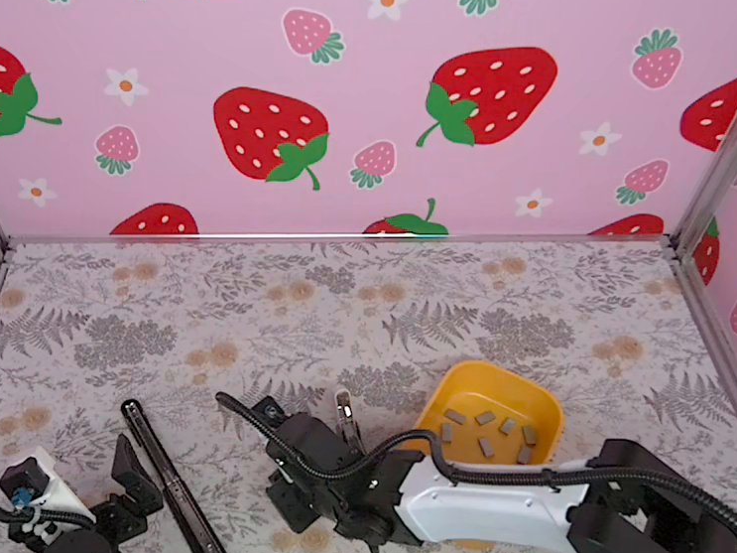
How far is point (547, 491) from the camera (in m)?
0.540
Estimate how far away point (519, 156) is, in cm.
114.4
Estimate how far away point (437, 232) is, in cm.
126.5
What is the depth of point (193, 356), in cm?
109.3
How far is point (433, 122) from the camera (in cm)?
110.5
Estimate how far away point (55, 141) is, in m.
1.116
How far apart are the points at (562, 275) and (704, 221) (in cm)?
26.8
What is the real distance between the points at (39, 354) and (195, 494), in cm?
34.6
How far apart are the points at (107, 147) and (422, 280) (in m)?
0.544
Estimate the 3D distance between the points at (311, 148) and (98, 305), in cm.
41.9
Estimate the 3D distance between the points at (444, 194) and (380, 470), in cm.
63.7
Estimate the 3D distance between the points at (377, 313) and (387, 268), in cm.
9.9
